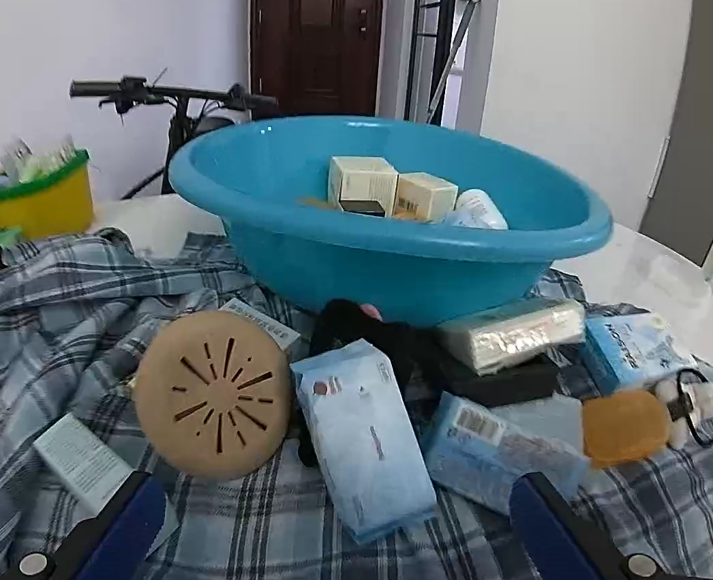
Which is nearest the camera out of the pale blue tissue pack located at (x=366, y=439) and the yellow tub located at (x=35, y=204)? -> pale blue tissue pack
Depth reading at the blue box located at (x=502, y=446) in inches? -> 7
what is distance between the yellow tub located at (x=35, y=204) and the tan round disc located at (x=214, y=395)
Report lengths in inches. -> 13
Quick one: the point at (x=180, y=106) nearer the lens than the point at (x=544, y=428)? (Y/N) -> N
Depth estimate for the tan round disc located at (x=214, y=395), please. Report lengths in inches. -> 7
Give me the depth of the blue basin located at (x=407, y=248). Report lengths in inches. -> 7
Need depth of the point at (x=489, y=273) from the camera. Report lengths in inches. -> 9
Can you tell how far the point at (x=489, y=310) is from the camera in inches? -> 10
